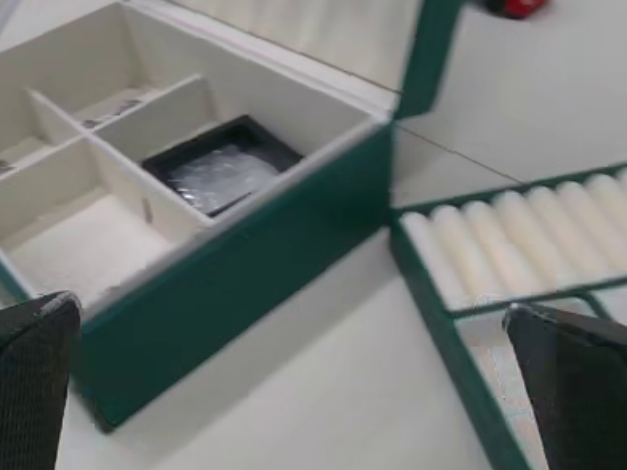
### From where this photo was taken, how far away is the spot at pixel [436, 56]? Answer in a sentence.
From the viewpoint of this photo, the spot at pixel [436, 56] is 0.277m away.

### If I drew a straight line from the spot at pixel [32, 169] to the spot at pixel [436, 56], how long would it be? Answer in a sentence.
The real-world distance between the spot at pixel [32, 169] and the spot at pixel [436, 56] is approximately 0.198m.

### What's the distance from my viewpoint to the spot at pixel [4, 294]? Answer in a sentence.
Along the camera's viewing axis, the spot at pixel [4, 294] is 0.291m out.

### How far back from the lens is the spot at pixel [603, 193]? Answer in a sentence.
In camera coordinates, the spot at pixel [603, 193] has a depth of 0.304m.

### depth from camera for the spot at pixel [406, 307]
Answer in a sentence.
The distance between the lens and the spot at pixel [406, 307] is 0.279m.

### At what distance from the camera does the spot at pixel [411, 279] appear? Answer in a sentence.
From where the picture was taken, the spot at pixel [411, 279] is about 0.281m away.

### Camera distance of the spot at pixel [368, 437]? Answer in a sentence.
The spot at pixel [368, 437] sits 0.235m from the camera.

